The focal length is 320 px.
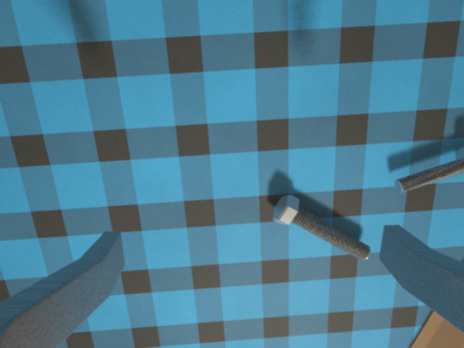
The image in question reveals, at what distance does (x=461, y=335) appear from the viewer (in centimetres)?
22.7

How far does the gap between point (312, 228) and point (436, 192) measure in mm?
79

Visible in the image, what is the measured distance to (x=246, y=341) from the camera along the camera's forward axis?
8.73 inches

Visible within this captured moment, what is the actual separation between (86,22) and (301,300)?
0.667 feet

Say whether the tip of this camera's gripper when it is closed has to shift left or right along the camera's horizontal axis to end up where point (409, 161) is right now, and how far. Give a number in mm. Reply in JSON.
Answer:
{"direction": "right", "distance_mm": 94}

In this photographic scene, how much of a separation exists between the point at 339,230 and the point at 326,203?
17 mm

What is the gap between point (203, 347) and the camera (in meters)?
0.222

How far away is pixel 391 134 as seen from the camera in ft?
0.593

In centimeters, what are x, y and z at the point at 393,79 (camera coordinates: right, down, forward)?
(8.6, -5.0, 17.2)

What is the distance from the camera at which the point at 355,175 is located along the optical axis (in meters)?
0.188

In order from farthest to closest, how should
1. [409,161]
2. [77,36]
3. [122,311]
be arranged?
[122,311], [409,161], [77,36]

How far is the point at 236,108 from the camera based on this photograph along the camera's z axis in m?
0.173

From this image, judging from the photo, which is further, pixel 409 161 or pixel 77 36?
pixel 409 161

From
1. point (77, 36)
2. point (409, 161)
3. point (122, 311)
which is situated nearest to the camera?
point (77, 36)

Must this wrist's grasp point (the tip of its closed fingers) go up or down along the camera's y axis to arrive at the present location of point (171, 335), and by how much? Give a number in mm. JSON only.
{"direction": "down", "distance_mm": 83}

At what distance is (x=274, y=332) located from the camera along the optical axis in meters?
0.220

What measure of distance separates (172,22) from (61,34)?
0.179 ft

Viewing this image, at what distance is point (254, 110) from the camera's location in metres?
0.174

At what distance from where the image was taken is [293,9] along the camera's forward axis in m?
0.159

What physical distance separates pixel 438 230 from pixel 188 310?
16.6 cm

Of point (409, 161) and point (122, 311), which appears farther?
point (122, 311)

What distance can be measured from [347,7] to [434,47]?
0.051 m

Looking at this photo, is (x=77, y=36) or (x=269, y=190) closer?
(x=77, y=36)

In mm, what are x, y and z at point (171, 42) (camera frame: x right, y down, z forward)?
(-30, -66, 161)

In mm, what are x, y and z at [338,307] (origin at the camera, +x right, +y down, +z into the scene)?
(71, 89, 216)

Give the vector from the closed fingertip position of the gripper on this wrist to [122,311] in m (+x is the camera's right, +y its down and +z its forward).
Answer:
(-0.079, 0.063, 0.091)

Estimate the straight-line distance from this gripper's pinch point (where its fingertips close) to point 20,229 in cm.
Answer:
14.9
